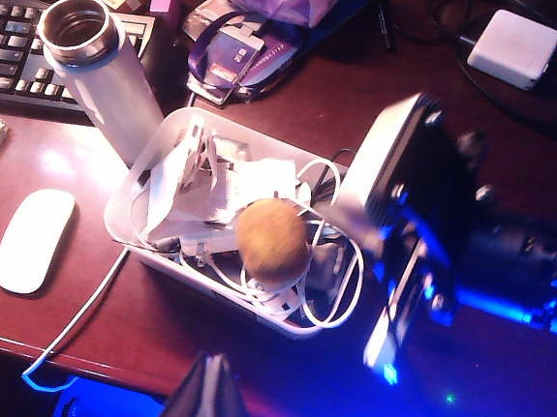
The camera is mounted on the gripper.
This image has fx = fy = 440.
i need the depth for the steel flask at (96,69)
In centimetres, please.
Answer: About 34.7 centimetres from the camera.
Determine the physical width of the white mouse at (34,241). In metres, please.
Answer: My estimate is 0.063 metres.
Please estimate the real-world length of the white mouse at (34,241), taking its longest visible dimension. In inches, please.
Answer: It comes to about 4.6 inches.
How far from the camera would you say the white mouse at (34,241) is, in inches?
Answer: About 18.5 inches from the camera.
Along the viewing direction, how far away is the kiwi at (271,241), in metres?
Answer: The kiwi at (271,241) sits about 0.355 metres away.
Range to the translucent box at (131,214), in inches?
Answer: Roughly 16.6 inches.
